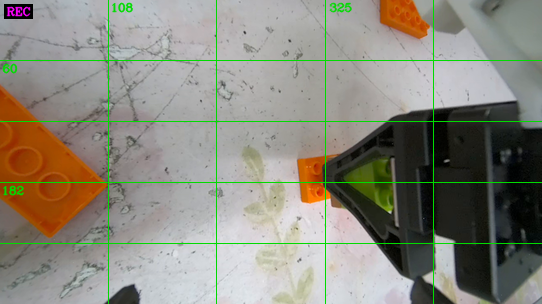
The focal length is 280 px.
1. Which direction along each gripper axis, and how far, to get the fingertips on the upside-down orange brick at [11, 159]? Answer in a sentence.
Using the gripper's own axes, the move from the fingertips to the upside-down orange brick at [11, 159] is 12.0 centimetres to the left, 2.5 centimetres up and 4.8 centimetres forward.
